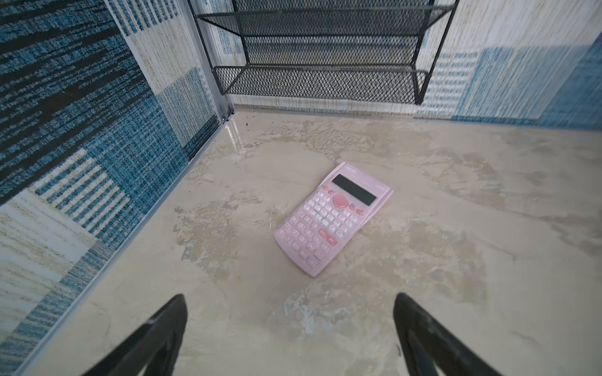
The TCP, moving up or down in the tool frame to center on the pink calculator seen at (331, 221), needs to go 70 mm down.
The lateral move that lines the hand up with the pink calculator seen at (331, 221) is 50 mm to the right.
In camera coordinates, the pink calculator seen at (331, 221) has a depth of 259 mm.
